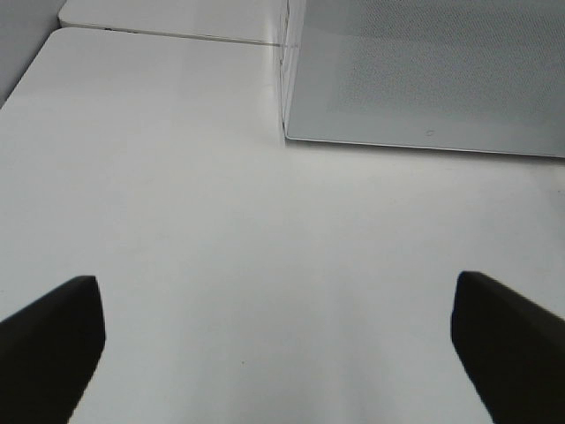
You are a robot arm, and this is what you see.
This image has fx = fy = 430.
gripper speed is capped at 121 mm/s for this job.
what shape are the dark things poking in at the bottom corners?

they're wide at the photo's edge and taper to blunt, rounded tips.

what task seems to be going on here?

can't tell, nothing is being held

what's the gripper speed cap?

121 mm/s

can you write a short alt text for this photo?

a mostly empty pale surface with a grey panel at the top right and two dark gripper tips at the lower corners.

I want to know how far the smooth white tabletop at (177,177) is from the camera. Measure in mm. Digits only.

501

